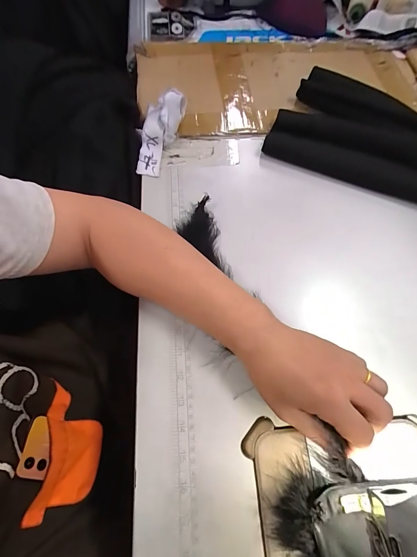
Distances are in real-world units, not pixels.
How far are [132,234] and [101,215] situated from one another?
0.042m

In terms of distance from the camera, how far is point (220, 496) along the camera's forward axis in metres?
0.273

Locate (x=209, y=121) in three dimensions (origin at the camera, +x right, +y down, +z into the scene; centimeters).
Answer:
(0.1, -25.9, 47.7)

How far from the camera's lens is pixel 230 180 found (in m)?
0.437

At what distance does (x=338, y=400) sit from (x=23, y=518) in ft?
1.319

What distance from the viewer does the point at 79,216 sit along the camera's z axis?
1.002ft

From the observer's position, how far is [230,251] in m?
0.390

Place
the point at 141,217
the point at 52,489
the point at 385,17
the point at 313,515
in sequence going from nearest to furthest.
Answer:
1. the point at 313,515
2. the point at 141,217
3. the point at 52,489
4. the point at 385,17

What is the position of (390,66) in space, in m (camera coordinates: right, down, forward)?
(0.341, -0.398, 0.541)

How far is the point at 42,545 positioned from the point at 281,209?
20.75 inches

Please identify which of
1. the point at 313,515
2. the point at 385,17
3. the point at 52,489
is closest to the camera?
the point at 313,515

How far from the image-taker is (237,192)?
16.89 inches

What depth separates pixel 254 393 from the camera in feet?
1.017

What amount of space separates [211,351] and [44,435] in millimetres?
278

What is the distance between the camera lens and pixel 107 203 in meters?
0.332

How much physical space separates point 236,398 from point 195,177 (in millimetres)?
312

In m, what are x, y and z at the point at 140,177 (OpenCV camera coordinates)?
(-0.103, -0.152, 0.436)

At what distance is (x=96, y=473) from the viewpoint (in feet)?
1.396

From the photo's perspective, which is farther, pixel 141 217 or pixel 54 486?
pixel 54 486

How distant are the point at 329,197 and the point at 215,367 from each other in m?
0.281

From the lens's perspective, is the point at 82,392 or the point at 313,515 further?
the point at 82,392

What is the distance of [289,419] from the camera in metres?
0.276

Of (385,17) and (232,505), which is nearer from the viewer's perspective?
(232,505)
